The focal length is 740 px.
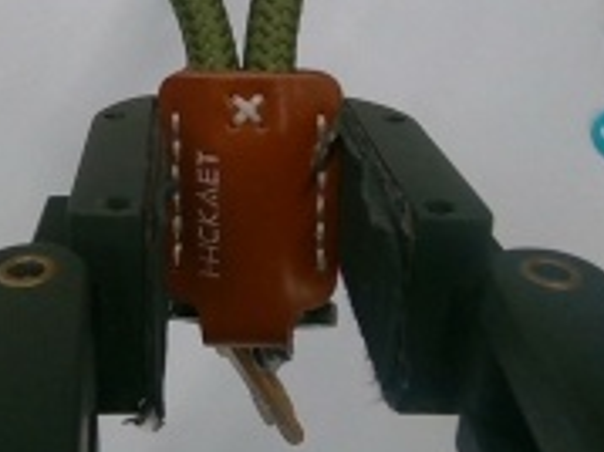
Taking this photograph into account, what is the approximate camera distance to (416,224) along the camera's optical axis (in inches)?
3.06

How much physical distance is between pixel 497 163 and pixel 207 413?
0.151 meters

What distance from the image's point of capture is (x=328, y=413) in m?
0.278

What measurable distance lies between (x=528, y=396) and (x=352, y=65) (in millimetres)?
243

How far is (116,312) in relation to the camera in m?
0.077

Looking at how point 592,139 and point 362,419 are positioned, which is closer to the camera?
point 362,419

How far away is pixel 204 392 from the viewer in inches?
10.60

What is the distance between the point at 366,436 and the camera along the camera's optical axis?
0.919 ft

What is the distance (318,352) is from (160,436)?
0.215 ft

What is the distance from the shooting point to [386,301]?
8.5cm

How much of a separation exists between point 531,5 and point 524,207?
0.087 m

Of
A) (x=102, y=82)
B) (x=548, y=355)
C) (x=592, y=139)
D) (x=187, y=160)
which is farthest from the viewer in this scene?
(x=592, y=139)

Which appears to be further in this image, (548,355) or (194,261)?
(194,261)

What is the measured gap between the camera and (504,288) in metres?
0.077

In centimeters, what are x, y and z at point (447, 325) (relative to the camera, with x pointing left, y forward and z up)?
(-1.5, 8.3, -1.1)

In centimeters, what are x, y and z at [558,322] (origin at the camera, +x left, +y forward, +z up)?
(-2.3, 7.3, -0.9)

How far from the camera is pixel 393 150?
91 millimetres

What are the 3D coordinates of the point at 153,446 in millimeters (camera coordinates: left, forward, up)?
(54, 263, -79)

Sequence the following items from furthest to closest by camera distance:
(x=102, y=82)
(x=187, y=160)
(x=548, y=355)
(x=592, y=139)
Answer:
(x=592, y=139) > (x=102, y=82) > (x=187, y=160) > (x=548, y=355)

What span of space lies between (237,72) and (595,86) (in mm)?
266

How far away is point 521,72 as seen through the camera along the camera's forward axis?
0.314 metres

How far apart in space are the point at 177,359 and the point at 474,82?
163 mm
